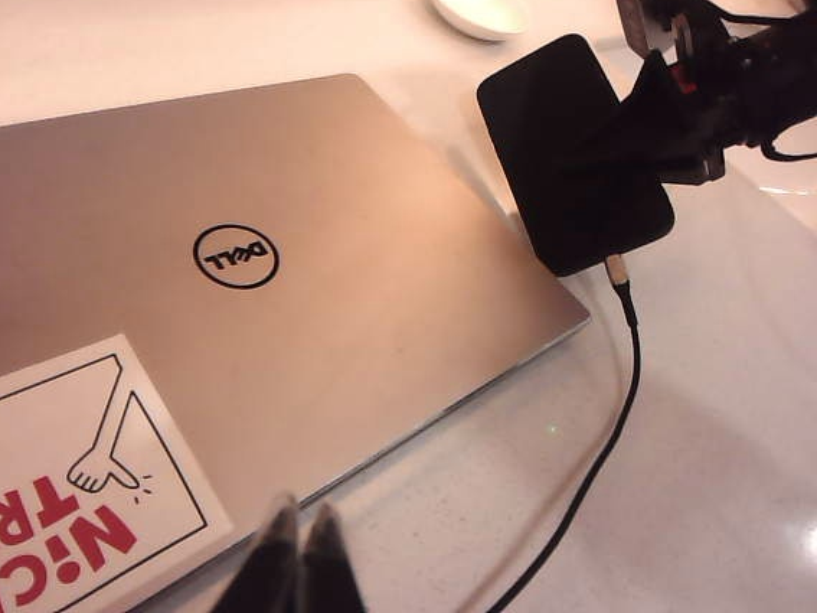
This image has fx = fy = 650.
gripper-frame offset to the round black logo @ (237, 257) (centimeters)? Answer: 5.5 centimeters left, 6.5 centimeters down, 20.7 centimeters forward
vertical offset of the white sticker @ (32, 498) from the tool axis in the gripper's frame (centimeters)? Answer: 9.1 centimeters down
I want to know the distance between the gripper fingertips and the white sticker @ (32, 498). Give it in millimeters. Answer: About 162 millimeters
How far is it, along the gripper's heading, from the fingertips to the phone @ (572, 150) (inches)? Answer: About 12.9 inches
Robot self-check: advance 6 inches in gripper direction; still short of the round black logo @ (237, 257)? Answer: Yes
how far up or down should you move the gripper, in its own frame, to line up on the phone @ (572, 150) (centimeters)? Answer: 5.4 centimeters down
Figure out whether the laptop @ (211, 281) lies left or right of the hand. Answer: Left
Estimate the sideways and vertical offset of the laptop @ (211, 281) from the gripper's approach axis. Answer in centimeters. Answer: 6.3 centimeters left, 6.9 centimeters down
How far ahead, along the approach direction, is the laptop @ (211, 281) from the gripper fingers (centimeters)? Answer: About 18.9 centimeters
